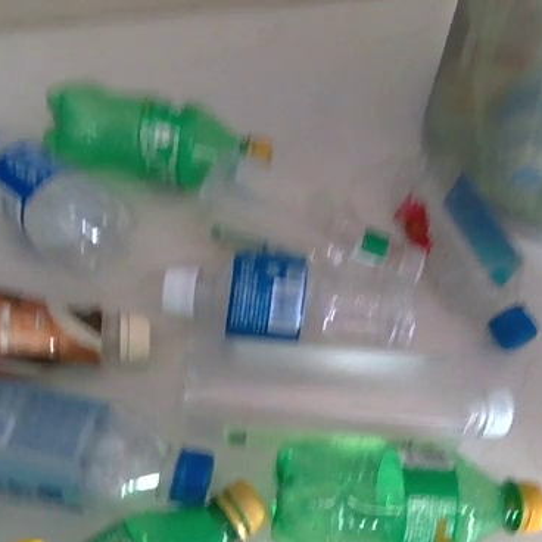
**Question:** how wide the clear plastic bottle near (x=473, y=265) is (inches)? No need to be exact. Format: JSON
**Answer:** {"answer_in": 3}

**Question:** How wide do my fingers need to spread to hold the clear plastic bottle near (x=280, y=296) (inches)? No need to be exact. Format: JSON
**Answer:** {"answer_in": 2}

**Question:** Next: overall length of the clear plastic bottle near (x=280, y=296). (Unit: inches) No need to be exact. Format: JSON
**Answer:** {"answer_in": 6}

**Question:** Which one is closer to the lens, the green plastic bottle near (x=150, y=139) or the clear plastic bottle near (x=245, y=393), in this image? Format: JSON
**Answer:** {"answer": "clear plastic bottle"}

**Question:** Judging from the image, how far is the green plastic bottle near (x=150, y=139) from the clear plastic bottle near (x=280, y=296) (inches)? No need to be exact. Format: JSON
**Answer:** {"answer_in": 6}

